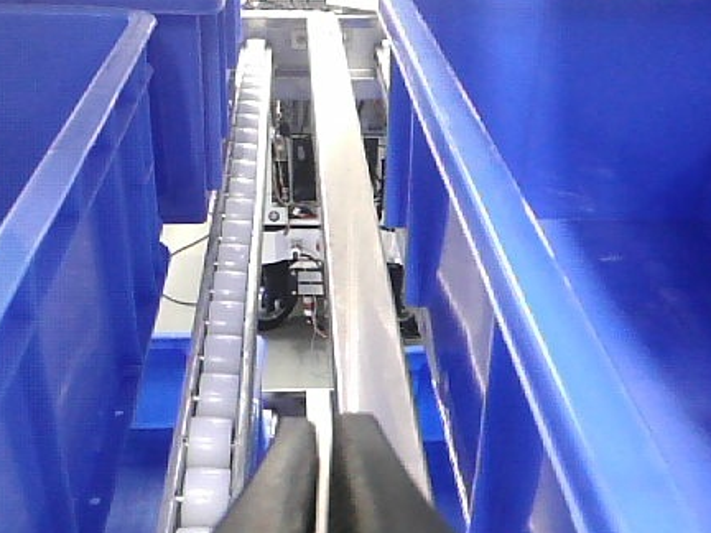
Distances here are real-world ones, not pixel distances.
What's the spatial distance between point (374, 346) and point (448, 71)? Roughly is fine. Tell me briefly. The estimated distance from point (448, 71) to point (374, 346) is 147 mm.
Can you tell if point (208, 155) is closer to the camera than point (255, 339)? nope
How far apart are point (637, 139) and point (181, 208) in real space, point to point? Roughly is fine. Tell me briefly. Going straight from point (637, 139) to point (181, 208) covers 326 mm.
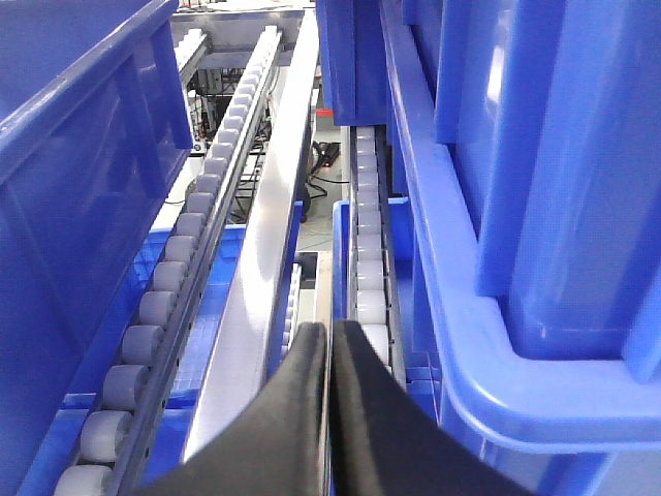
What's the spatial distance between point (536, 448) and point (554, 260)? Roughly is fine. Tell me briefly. The estimated distance from point (554, 260) to point (536, 448) is 50 mm.
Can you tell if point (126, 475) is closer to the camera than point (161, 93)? yep
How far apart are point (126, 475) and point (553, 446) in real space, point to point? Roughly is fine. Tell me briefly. Going straight from point (126, 475) to point (553, 446) covers 268 mm.
